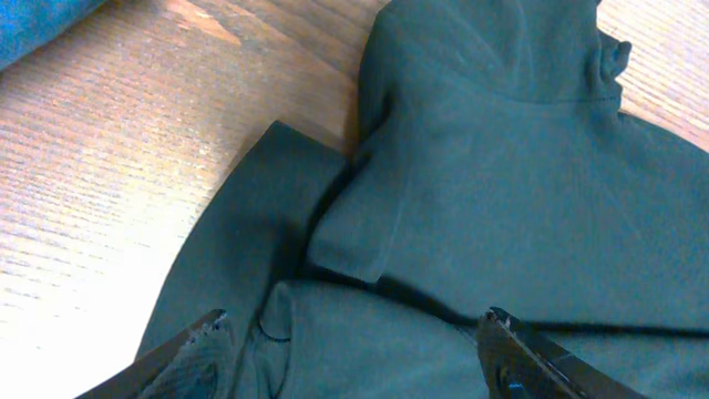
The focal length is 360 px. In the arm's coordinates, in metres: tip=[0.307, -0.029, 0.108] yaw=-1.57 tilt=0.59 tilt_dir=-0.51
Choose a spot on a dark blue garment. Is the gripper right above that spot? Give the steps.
Dark blue garment: at (36, 20)
Going straight down, the gripper lands at: (292, 269)
Error right in the image ≈ -0.099 m
Error up in the image ≈ 0.098 m
Image right, in the arm's axes = (cos(yaw), sin(yaw)) = (cos(-1.57), sin(-1.57)) = (0.001, -1.000)
Image up, in the arm's axes = (-sin(yaw), cos(yaw)) = (1.000, 0.001)
Move = error right × image right + error up × image up = -0.099 × (0.001, -1.000) + 0.098 × (1.000, 0.001) = (0.098, 0.099) m
Goal = tip + move = (0.307, -0.029) + (0.098, 0.099) = (0.405, 0.070) m
Length of the move = √(0.098² + 0.099²) = 0.139 m
Lined up (within 0.02 m)? 0.139 ≥ 0.02, so no
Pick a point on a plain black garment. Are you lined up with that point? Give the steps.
Plain black garment: at (515, 201)
Going straight down, the gripper lands at: (292, 269)
Error right in the image ≈ 0.155 m
Error up in the image ≈ 0.043 m
Image right, in the arm's axes = (cos(yaw), sin(yaw)) = (cos(-1.57), sin(-1.57)) = (0.001, -1.000)
Image up, in the arm's axes = (-sin(yaw), cos(yaw)) = (1.000, 0.001)
Move = error right × image right + error up × image up = 0.155 × (0.001, -1.000) + 0.043 × (1.000, 0.001) = (0.043, -0.155) m
Goal = tip + move = (0.307, -0.029) + (0.043, -0.155) = (0.350, -0.184) m
Length of the move = √(0.043² + (-0.155)²) = 0.161 m
Lined up (within 0.02 m)? 0.161 ≥ 0.02, so no
